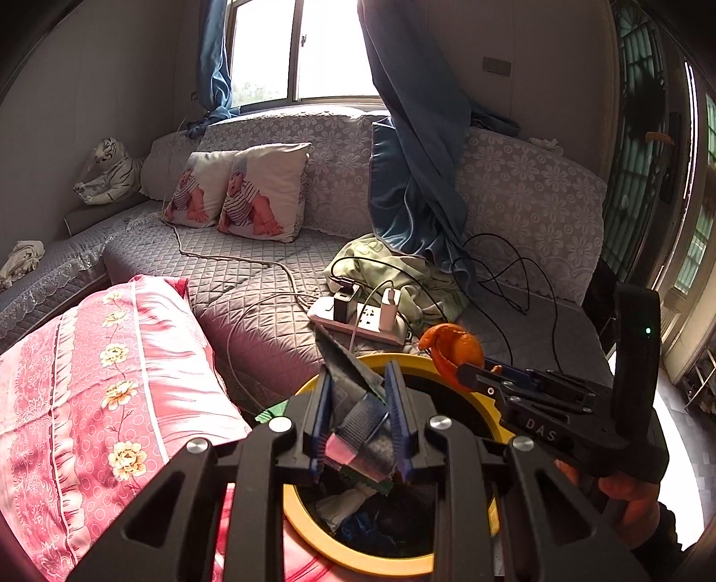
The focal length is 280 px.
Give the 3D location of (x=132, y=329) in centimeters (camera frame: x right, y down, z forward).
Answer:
(-34.4, 3.8, 31.2)

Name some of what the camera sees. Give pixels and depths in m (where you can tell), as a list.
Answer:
- blue curtain (416, 157): 0.707 m
- yellow-rimmed trash bin (313, 533): 0.175 m
- crumpled snack wrapper (354, 403): 0.113 m
- pink floral quilt (99, 394)

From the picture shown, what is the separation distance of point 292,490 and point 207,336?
0.472 metres

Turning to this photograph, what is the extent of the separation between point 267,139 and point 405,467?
130.6 cm

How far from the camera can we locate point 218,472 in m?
0.064

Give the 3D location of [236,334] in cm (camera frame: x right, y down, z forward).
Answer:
(-25.9, 6.3, 54.3)

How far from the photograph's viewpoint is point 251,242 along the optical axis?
90.5 centimetres

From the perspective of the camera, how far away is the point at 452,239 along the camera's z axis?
2.276ft

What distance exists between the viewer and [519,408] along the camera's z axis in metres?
0.130

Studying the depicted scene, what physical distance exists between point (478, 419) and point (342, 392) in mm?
274

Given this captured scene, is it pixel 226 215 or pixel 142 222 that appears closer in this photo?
pixel 226 215

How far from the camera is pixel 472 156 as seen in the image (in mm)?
744

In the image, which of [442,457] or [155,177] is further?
[155,177]

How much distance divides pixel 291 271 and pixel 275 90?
149.6 centimetres

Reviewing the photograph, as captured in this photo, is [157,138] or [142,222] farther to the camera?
[157,138]

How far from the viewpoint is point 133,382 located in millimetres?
240

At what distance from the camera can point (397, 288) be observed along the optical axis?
0.582 m

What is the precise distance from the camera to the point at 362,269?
0.620 m
